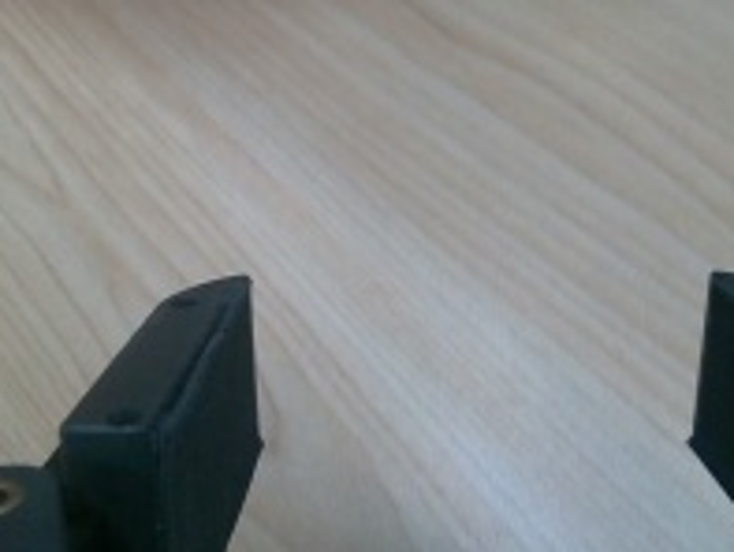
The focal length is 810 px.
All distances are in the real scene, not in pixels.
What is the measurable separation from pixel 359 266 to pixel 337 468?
4.3 cm

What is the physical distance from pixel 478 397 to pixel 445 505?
22 millimetres

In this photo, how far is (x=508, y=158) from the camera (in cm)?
18.7

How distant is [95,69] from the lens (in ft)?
0.61

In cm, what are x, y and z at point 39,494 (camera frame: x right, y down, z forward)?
(-2.5, 1.7, 6.5)

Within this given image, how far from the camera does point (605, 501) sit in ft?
0.45

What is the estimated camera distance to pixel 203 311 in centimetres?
8.8

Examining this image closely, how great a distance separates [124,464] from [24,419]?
0.248 feet

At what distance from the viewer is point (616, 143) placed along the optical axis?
7.69 inches

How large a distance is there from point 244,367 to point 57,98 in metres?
0.11

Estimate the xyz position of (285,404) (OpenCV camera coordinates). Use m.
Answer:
(-0.014, 0.022, 0.140)

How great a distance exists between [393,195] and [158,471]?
115 mm

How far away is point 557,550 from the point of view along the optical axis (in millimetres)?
131

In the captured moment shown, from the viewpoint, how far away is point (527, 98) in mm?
201

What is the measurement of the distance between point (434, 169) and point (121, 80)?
0.07 m

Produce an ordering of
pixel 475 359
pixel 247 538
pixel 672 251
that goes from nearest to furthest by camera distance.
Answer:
pixel 247 538, pixel 475 359, pixel 672 251

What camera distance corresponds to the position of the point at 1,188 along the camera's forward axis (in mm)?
161

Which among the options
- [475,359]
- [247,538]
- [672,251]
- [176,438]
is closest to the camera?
[176,438]

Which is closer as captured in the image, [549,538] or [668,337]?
[549,538]

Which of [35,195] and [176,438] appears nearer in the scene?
[176,438]

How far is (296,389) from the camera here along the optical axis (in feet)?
0.47

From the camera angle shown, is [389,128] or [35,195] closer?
[35,195]

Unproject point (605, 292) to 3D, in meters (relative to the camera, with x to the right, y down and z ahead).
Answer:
(0.050, 0.003, 0.166)
